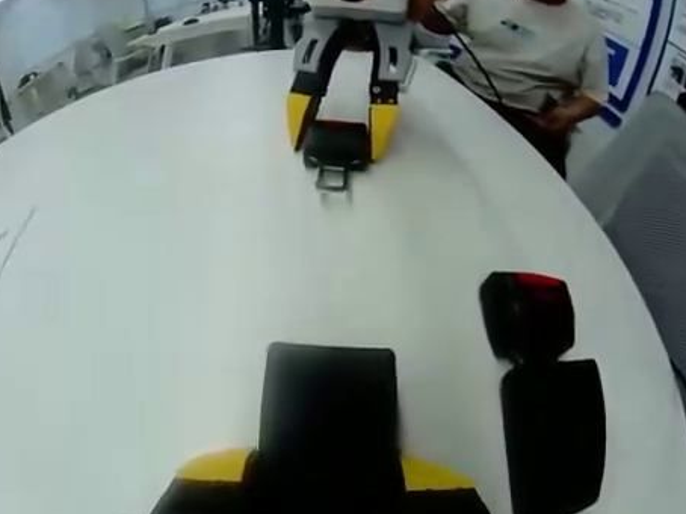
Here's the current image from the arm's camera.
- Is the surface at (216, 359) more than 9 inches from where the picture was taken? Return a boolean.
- False
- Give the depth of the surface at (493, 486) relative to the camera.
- Close to 4.4 inches.
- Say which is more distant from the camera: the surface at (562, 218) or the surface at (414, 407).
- The surface at (562, 218), by depth.
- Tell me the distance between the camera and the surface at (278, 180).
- The camera is 9.5 inches from the surface at (278, 180).
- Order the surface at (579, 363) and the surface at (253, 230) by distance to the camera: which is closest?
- It's the surface at (579, 363).
